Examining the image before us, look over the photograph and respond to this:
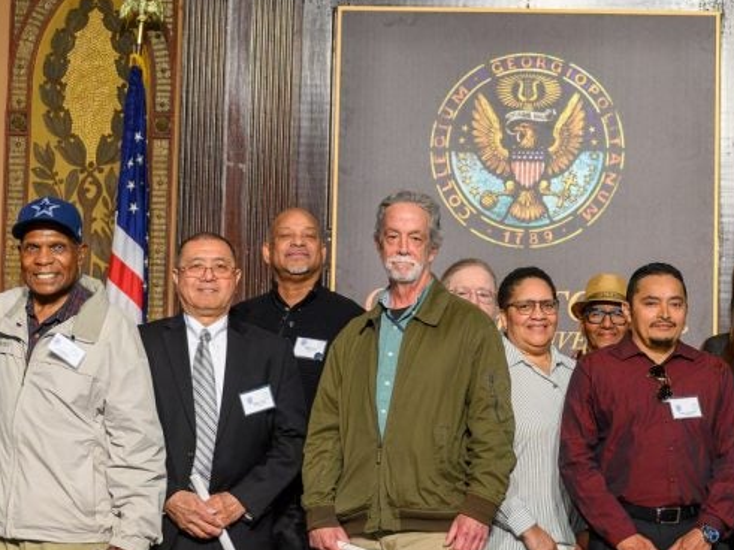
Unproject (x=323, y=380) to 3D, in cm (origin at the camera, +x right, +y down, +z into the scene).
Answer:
(-12, 31, 629)

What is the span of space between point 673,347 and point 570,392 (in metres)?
0.33

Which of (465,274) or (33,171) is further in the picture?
(33,171)

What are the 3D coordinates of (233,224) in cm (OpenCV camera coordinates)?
(-50, -19, 823)

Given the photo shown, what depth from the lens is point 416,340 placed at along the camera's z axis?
20.5 ft

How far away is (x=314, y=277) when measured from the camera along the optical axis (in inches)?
268

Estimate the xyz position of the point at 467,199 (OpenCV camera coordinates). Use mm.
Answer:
(390, -294, 8320)

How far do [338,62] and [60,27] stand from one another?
1.11 metres

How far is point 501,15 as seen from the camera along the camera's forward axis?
839cm

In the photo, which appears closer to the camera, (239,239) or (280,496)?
(280,496)

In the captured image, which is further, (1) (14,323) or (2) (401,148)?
(2) (401,148)

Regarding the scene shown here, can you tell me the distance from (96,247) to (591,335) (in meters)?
2.59

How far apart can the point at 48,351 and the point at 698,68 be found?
10.9 feet

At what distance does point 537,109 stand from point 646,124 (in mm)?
432

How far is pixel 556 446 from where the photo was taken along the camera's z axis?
20.9ft

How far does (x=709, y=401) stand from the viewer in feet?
20.2

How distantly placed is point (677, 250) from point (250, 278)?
64.8 inches

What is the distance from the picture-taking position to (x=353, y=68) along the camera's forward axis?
840 cm

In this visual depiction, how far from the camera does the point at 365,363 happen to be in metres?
6.26

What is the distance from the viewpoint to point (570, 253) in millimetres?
8276

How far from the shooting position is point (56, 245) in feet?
19.8
